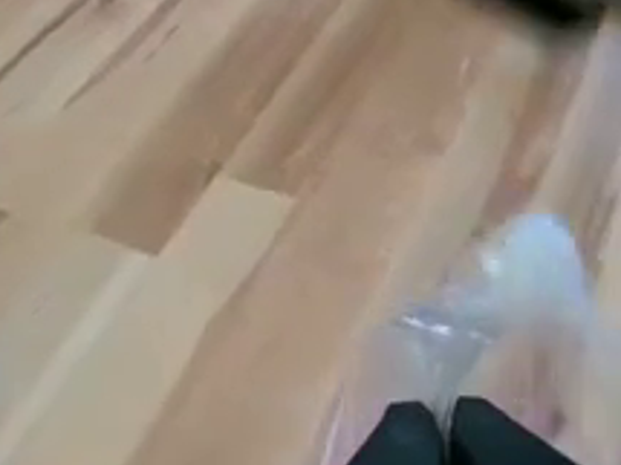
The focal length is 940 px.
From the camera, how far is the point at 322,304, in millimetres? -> around 366 mm
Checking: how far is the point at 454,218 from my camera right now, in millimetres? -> around 399 mm
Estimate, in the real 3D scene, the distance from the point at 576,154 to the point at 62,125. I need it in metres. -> around 0.237 m
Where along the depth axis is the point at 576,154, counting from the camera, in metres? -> around 0.426 m
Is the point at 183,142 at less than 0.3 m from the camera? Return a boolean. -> false
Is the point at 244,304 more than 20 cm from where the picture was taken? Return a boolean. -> true
